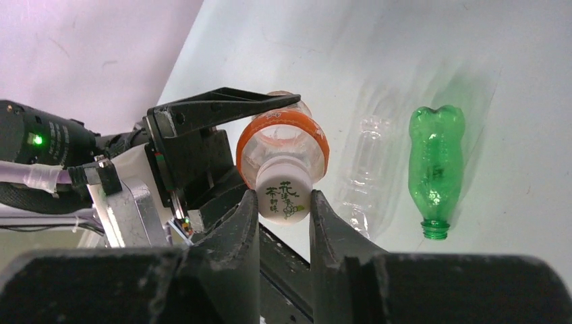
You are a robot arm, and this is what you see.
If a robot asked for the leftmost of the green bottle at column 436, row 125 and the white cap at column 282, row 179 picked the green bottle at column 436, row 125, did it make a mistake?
Yes
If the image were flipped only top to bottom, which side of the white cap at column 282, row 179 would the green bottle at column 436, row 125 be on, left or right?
Right
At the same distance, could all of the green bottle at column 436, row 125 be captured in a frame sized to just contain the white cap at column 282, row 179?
No
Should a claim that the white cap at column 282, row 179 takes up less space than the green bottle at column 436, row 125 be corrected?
No
